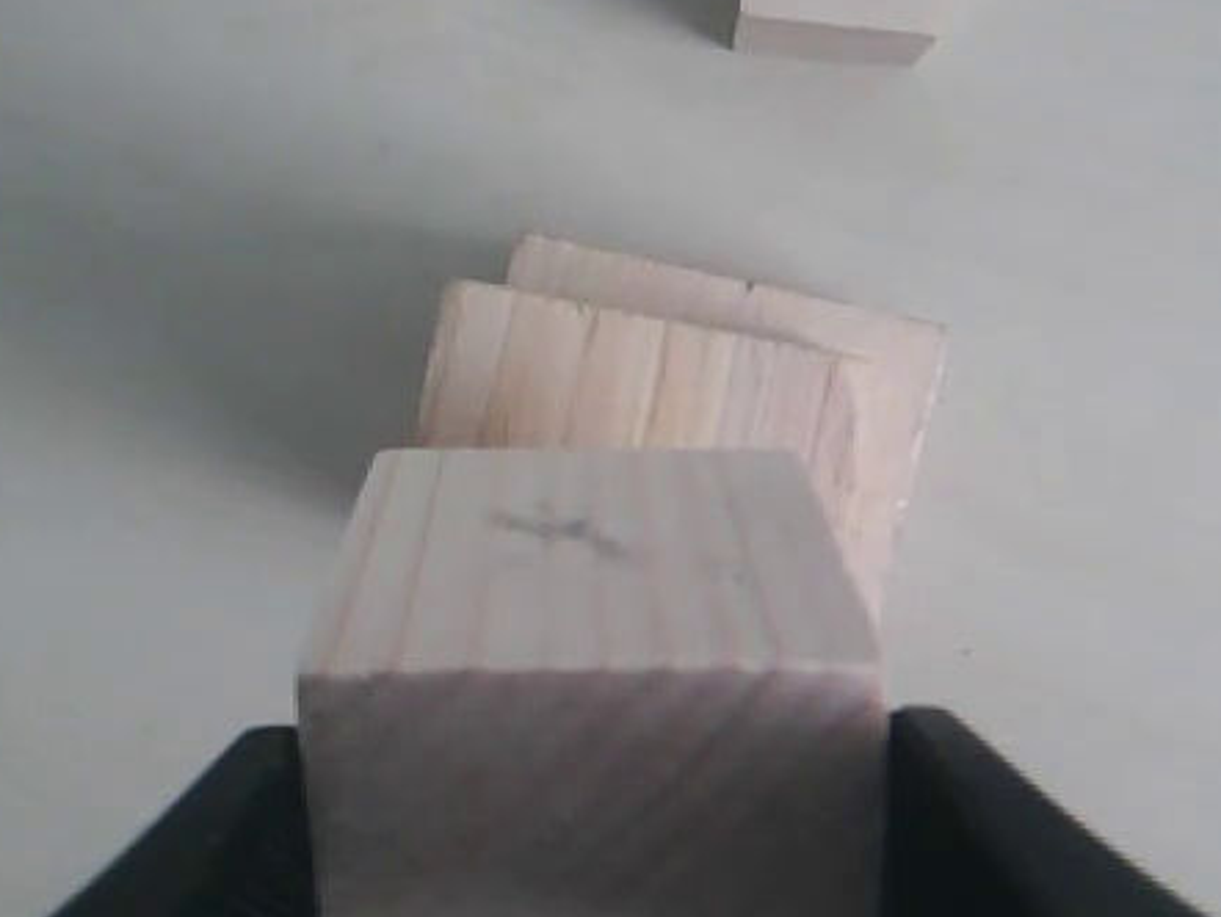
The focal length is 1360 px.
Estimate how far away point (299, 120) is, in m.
0.327
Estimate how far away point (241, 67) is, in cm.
32.7
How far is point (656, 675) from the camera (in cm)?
10.9
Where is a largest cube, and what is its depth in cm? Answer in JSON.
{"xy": [592, 716], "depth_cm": 11.0}
